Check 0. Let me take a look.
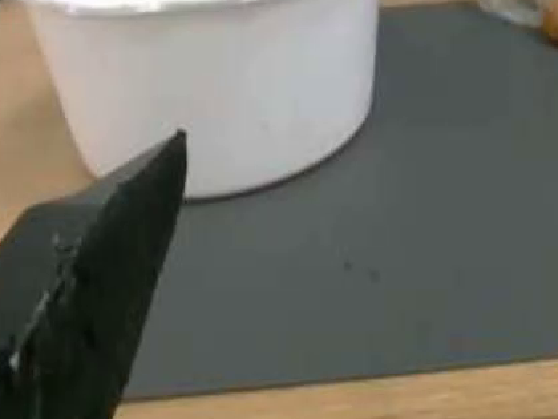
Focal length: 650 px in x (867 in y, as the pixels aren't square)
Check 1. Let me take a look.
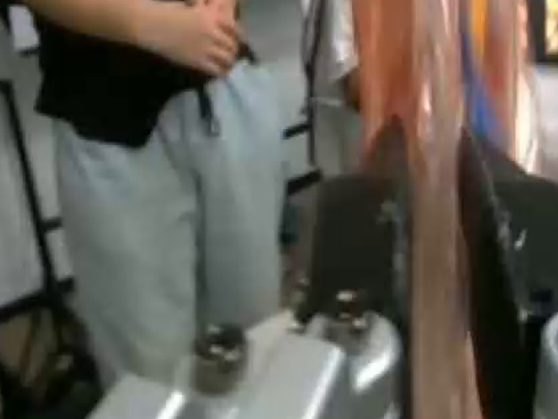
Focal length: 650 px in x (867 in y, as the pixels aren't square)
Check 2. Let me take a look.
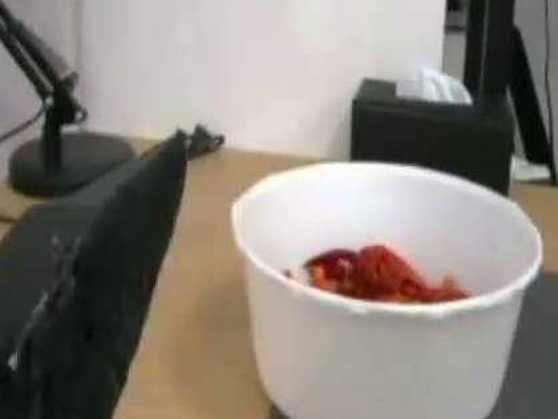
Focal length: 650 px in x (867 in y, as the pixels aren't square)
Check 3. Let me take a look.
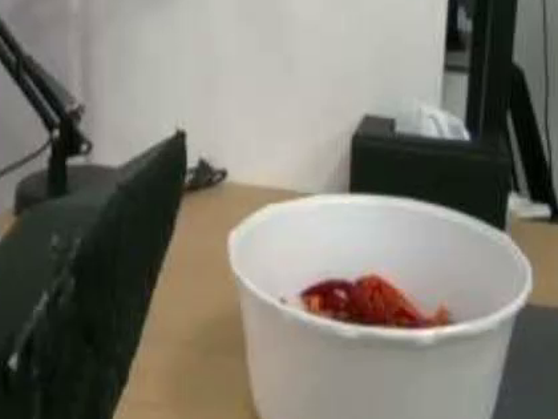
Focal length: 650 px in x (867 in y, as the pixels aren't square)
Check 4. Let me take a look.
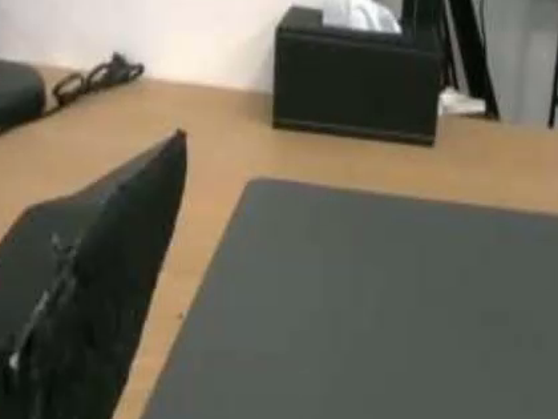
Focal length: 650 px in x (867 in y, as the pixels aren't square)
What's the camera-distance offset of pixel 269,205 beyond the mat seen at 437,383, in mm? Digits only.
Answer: 199
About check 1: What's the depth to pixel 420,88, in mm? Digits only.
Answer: 133
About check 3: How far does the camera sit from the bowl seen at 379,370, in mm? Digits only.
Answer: 400
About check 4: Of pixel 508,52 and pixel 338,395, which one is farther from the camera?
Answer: pixel 508,52
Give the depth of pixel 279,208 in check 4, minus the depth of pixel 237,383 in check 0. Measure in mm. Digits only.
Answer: 354
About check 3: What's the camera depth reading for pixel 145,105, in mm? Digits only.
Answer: 1006
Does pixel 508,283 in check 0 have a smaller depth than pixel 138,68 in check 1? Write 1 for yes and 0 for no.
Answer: 1
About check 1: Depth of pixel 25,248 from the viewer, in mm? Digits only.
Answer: 2653
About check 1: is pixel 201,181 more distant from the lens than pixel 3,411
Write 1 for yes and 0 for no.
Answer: 0
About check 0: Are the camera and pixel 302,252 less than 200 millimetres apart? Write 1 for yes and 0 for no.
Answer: 0
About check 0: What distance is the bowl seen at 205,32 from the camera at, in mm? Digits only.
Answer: 318
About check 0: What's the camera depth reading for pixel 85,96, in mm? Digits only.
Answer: 364
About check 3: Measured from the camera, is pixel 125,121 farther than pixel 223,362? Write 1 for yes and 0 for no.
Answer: 1
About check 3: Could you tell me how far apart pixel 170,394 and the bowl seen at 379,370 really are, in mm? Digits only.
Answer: 198
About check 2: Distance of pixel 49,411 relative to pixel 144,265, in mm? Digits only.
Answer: 30
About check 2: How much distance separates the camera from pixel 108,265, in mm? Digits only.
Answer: 104
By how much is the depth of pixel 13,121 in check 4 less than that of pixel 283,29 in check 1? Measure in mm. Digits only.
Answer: 2269
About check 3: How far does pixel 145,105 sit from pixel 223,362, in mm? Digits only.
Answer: 509
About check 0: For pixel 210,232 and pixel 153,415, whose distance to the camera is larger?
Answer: pixel 210,232
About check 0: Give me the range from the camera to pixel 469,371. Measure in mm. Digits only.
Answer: 249
